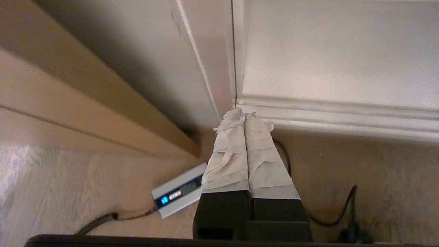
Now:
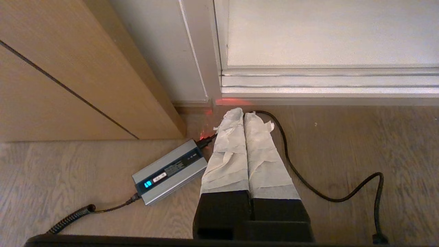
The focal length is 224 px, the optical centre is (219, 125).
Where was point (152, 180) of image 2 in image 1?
[168, 197]
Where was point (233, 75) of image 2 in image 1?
[246, 104]
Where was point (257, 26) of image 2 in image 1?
[273, 55]
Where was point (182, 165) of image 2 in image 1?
[195, 186]
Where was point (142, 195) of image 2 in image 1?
[159, 210]
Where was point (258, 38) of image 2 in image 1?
[273, 67]
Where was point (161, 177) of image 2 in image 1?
[176, 196]
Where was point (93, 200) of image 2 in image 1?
[116, 207]
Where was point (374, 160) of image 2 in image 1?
[370, 194]
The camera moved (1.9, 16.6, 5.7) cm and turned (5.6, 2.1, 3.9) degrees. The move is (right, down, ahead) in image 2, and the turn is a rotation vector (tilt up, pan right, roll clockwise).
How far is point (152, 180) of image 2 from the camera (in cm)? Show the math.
Match in image 1: (168, 197)
Lens distortion: small
Corrected for the turn = (168, 197) rotated by (-5.6, -2.1, -3.9) degrees = (163, 227)
Parallax in y = 227 - 180 = 47 px
Pixels from centre = 227 - 125 = 102 px
Depth = (focal length * move down - pixels from centre * move ahead) / parallax = (224 * 16.6 - 102 * 5.7) / 47 = (3718.4 - 581.4) / 47 = 3137 / 47 = 66.7 cm
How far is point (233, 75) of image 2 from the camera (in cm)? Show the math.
Match in image 1: (246, 104)
Lens distortion: small
Corrected for the turn = (246, 104) rotated by (-5.6, -2.1, -3.9) degrees = (237, 124)
Parallax in y = 124 - 75 = 49 px
Pixels from centre = 124 - 125 = -1 px
Depth = (focal length * move down - pixels from centre * move ahead) / parallax = (224 * 16.6 - (-1) * 5.7) / 49 = (3718.4 - (-5.7)) / 49 = 3724.1 / 49 = 76.0 cm
